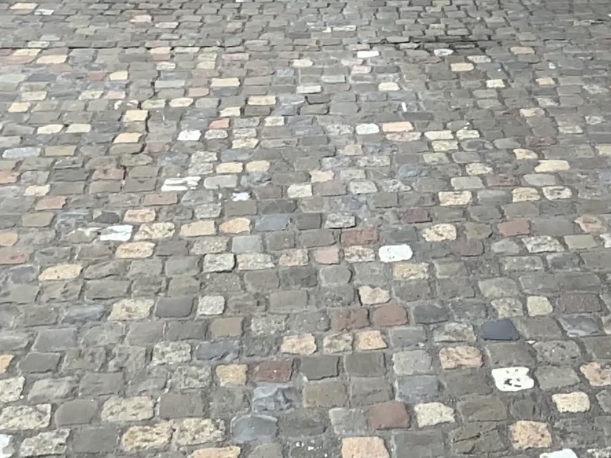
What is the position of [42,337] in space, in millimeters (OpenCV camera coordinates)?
(-615, 252, 2764)

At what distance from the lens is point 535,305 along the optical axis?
2.78 meters

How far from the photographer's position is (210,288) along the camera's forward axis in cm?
295

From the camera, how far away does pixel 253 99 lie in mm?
4105

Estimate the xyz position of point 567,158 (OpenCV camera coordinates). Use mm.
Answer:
(818, -218, 3553)

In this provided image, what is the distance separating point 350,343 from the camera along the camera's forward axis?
106 inches

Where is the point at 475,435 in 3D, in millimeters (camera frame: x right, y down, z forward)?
(343, 414, 2338)

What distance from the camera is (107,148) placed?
377 centimetres

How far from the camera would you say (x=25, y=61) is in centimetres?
456

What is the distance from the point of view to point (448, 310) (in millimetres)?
2787

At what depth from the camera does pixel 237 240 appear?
318 cm

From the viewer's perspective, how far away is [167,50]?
461cm
